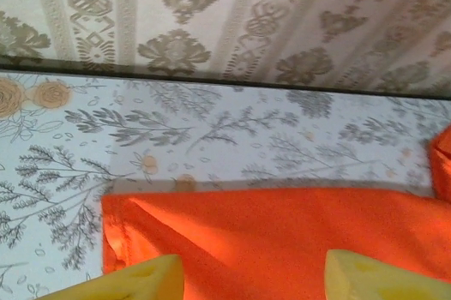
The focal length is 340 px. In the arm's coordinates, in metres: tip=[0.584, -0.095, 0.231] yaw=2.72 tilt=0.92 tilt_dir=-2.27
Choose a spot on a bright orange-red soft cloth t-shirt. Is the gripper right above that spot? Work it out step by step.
Bright orange-red soft cloth t-shirt: at (254, 247)
Going straight down, the gripper lands at: (171, 288)
Error right in the image ~ 0.066 m
Error up in the image ~ 0.033 m
Image right, in the arm's axes = (cos(yaw), sin(yaw)) = (cos(2.72), sin(2.72)) = (-0.912, 0.409)
Image up, in the arm's axes = (-sin(yaw), cos(yaw)) = (-0.409, -0.912)
Move = error right * image right + error up * image up = 0.066 * (-0.912, 0.409) + 0.033 * (-0.409, -0.912) = (-0.074, -0.003) m
Target = tip + move = (0.584, -0.095) + (-0.074, -0.003) = (0.510, -0.098) m
Length of the move = sqrt((-0.074)**2 + (-0.003)**2) = 0.074 m
Lined up (within 0.02 m)? 0.074 >= 0.02, so no
